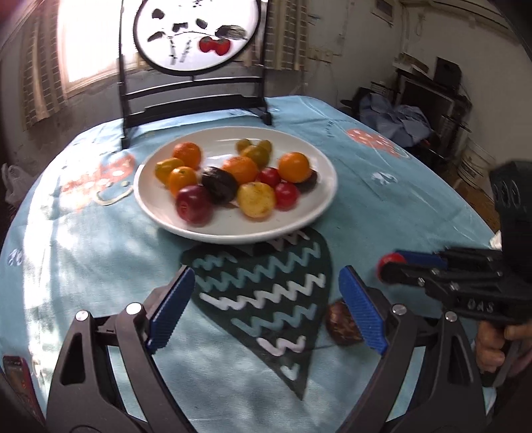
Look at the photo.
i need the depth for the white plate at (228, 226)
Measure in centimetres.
About 20.7cm from the camera.

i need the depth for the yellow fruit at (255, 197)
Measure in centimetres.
About 19.8cm from the camera.

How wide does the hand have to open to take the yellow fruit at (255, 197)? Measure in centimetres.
About 3.9cm across.

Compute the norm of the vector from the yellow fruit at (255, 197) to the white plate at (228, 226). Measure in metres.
Somewhere around 0.042m.

